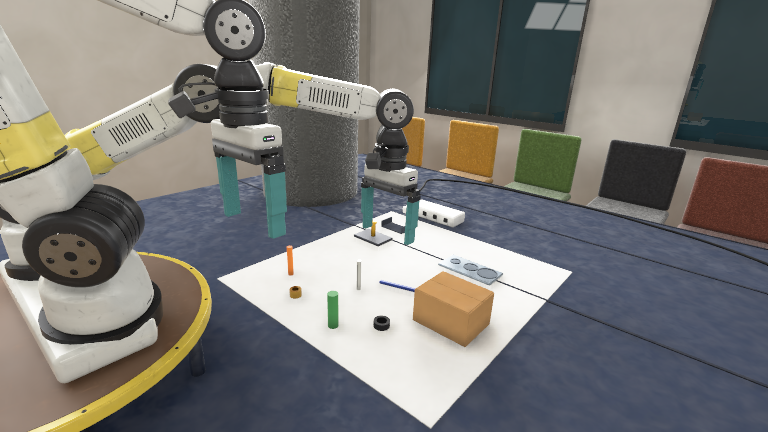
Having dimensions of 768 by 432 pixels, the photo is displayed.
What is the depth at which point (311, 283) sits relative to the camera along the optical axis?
45.30 inches

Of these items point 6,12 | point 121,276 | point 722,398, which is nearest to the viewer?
point 121,276

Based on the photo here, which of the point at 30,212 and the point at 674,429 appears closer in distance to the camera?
the point at 30,212

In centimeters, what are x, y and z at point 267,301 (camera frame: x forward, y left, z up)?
(106.0, 30.5, -22.4)

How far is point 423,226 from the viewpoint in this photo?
157.0 cm

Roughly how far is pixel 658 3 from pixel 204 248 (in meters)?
3.33

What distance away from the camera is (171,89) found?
0.72 m

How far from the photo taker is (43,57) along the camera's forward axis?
98.63 inches

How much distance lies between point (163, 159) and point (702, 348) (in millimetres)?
3444

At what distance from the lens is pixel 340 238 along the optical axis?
144.0cm

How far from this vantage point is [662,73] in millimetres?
2920

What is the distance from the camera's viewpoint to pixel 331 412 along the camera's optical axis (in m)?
0.74

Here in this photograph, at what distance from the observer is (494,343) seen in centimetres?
93.5

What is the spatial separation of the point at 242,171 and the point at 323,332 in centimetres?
312.4

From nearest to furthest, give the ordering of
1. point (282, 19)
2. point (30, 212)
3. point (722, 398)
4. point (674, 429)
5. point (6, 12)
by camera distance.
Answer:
point (30, 212) < point (674, 429) < point (722, 398) < point (282, 19) < point (6, 12)

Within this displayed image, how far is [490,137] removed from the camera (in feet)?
10.46

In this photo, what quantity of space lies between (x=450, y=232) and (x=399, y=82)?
3292 mm

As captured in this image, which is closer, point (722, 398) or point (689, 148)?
point (722, 398)

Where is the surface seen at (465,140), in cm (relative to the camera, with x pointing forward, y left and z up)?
(333.9, -67.2, 62.3)

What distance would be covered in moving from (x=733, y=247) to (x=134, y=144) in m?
1.92

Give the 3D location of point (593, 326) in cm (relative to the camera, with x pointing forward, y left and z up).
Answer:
(101.4, -52.5, -27.7)

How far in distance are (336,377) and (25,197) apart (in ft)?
1.94
